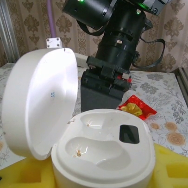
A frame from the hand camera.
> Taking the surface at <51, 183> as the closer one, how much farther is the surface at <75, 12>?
6.9 inches.
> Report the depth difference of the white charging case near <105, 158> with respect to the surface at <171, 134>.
-13.0 inches.
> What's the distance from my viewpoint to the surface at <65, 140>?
3.2 inches.
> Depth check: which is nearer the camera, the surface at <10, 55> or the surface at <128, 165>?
The surface at <128, 165>.
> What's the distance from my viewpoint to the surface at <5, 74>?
27.9 inches.
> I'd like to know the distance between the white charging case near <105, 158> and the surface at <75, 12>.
8.7 inches.
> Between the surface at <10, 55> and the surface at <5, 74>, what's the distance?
5.8 inches.
